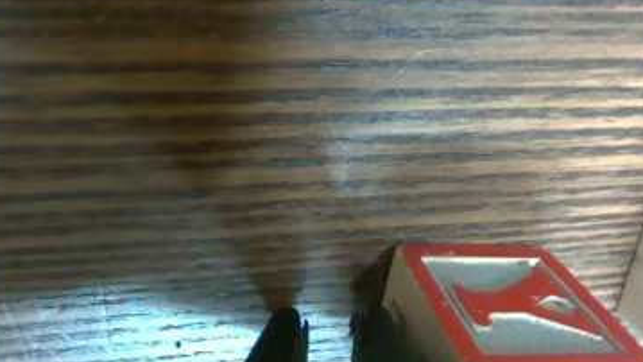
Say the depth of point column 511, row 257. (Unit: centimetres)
10.0cm

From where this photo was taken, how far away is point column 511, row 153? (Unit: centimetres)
9.7cm

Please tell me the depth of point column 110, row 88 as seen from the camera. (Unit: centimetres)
7.9cm

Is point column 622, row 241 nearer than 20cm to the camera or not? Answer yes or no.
yes

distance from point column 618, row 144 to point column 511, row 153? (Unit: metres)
0.021m

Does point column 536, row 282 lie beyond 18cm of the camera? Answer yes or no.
no

